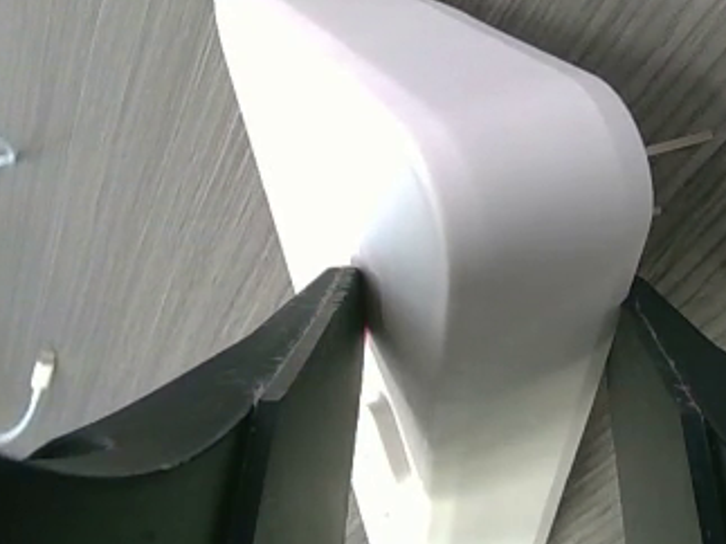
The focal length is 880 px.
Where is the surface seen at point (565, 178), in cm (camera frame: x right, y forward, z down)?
(2.6, 10.9, -1.2)

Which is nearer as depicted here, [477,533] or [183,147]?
[477,533]

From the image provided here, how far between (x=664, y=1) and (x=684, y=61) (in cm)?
1.2

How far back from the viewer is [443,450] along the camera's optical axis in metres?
0.139

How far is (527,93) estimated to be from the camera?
0.372ft

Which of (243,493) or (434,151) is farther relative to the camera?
(434,151)

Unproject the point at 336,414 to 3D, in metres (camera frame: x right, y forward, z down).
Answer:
(-0.003, 0.121, 0.019)

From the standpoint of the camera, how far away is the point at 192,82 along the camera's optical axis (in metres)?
0.304

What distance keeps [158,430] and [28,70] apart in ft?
1.320

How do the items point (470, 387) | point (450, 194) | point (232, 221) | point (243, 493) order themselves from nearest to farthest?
point (243, 493)
point (450, 194)
point (470, 387)
point (232, 221)

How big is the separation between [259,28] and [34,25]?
0.288 m

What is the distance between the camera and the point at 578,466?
19.1 cm

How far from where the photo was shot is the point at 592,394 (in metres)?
0.141

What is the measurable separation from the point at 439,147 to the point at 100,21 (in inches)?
11.31

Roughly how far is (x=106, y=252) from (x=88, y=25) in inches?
3.86

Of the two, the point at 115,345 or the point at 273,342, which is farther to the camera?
the point at 115,345

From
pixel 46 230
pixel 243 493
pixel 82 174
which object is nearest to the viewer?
pixel 243 493

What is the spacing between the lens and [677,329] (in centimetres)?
11.1

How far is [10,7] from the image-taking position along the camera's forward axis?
0.448 meters

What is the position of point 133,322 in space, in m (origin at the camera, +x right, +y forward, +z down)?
(-0.095, 0.395, 0.020)

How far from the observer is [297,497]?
0.101m

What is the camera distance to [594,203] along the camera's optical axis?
0.110 meters
